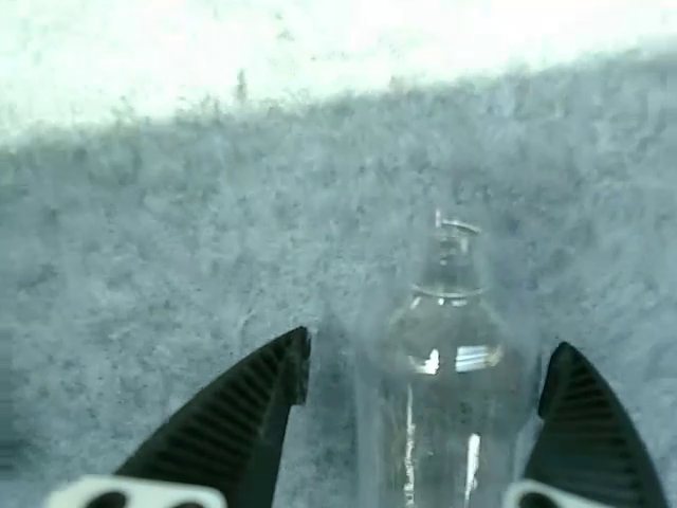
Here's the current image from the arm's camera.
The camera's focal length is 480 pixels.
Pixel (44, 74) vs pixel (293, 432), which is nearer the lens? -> pixel (44, 74)
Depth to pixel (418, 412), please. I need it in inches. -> approximately 5.1 inches
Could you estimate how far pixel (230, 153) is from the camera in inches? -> approximately 4.4 inches
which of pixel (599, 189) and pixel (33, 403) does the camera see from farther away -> pixel (33, 403)
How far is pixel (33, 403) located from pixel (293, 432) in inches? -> approximately 3.1 inches
